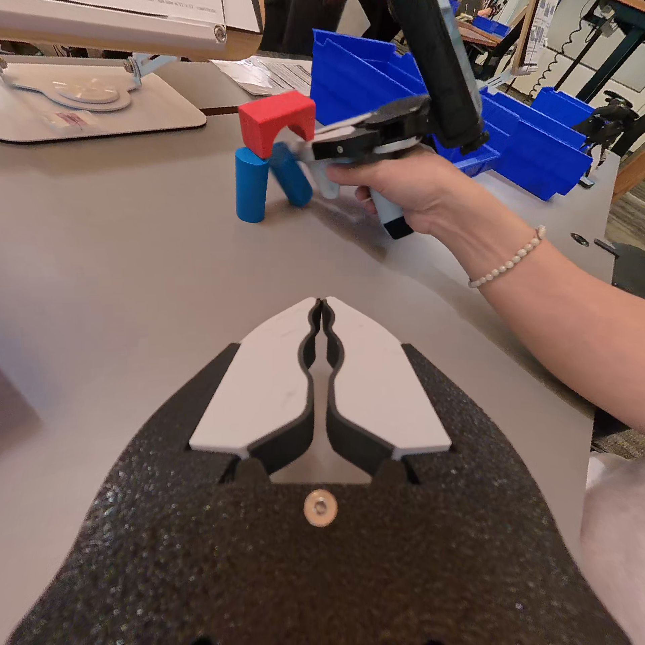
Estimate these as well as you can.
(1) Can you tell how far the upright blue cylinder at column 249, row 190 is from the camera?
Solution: 0.253 m
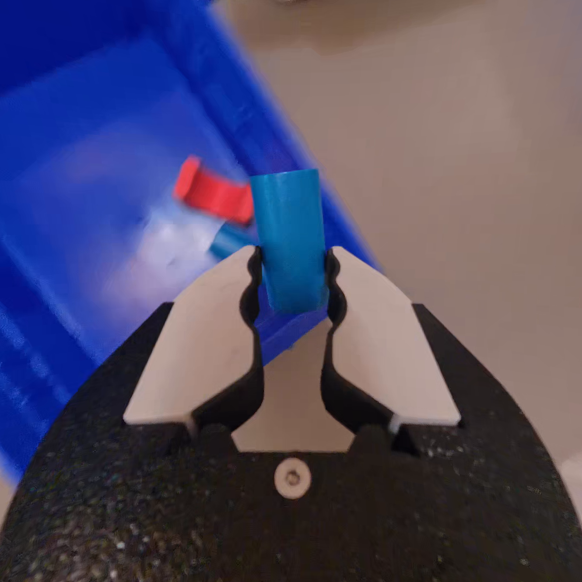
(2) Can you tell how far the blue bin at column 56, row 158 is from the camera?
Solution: 0.232 m
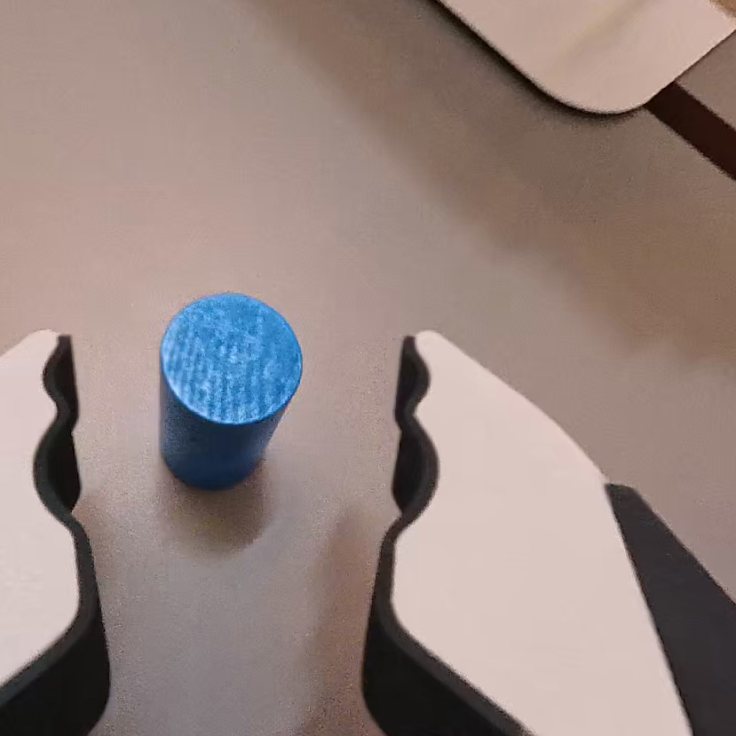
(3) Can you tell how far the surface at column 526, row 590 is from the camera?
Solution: 0.081 m
